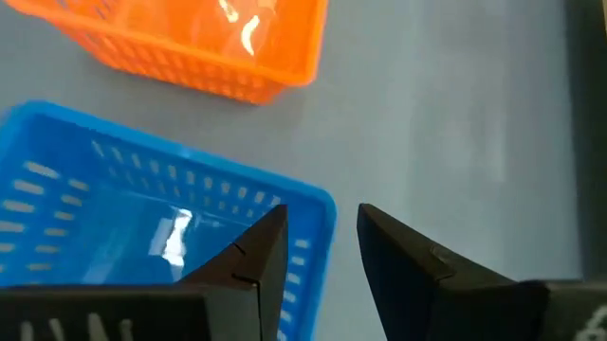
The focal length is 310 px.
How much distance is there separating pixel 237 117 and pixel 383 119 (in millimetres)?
92

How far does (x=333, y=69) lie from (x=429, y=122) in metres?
0.074

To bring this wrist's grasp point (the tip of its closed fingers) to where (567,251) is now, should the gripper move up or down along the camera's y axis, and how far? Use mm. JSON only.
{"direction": "down", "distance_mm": 39}

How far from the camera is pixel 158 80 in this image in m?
0.168

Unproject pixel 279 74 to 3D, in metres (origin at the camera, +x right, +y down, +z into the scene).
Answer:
(-0.009, -0.039, 0.127)

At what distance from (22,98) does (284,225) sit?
15.3cm

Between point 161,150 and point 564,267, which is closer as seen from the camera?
point 161,150

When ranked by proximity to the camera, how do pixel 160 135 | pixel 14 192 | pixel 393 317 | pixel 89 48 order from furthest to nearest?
pixel 160 135
pixel 89 48
pixel 14 192
pixel 393 317

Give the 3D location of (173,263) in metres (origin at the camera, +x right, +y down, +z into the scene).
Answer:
(-0.062, 0.046, 0.148)

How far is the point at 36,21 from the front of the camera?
0.158 meters

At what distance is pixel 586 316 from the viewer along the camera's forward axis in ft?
0.121

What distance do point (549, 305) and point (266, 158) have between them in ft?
0.482

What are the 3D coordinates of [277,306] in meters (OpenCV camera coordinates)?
(-0.006, 0.036, 0.080)

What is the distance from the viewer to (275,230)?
0.082 m

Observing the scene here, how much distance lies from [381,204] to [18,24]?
21.6 cm

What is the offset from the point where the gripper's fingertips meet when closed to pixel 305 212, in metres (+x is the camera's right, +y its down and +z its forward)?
(-0.009, -0.001, 0.013)

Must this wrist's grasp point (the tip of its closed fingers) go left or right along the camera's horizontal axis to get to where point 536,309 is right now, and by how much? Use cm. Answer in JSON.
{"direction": "right", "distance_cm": 1.8}

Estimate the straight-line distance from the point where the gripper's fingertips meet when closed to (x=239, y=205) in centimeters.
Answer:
5.0

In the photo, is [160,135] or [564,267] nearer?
[160,135]

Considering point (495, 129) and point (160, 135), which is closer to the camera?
point (160, 135)

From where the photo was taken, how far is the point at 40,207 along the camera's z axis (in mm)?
119

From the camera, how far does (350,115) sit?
19.3cm

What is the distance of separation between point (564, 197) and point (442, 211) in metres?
0.108

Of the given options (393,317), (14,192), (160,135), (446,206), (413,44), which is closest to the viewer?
(393,317)

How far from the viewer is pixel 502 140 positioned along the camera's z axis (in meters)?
0.221

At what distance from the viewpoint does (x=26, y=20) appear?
0.516 ft

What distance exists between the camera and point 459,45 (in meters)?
0.232
